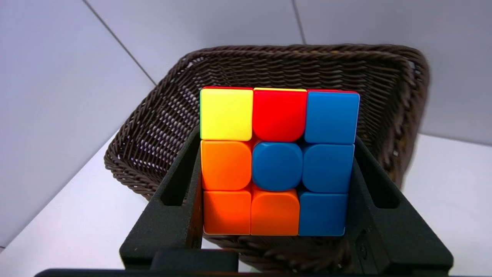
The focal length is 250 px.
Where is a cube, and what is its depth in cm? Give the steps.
Pixel: (276, 161)
Edges: (252, 166), (302, 166)
Size in the image = 302 − 252 = 50 px
Actual size ≈ 1.9 cm
Depth = focal length × actual size ÷ size in the image = 250 × 1.9 ÷ 50 = 9.5 cm
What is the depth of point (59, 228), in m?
0.397
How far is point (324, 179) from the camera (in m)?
0.097
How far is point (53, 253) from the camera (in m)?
0.366
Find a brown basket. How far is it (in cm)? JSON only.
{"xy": [292, 57], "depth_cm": 25.8}
